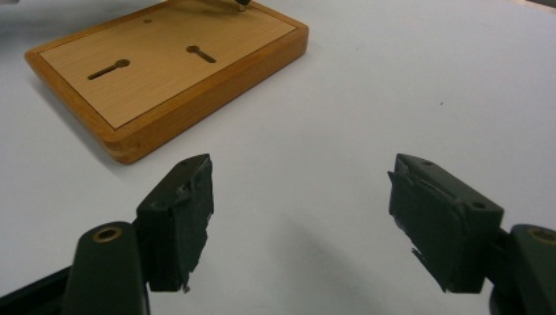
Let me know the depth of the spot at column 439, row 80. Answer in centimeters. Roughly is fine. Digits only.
22
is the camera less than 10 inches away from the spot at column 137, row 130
yes
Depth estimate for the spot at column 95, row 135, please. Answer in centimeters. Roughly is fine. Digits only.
16
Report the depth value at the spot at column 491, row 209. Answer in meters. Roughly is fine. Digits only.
0.06
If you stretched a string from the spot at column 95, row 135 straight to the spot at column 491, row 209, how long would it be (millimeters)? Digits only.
178
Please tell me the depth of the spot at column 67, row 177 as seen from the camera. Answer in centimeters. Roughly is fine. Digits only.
16
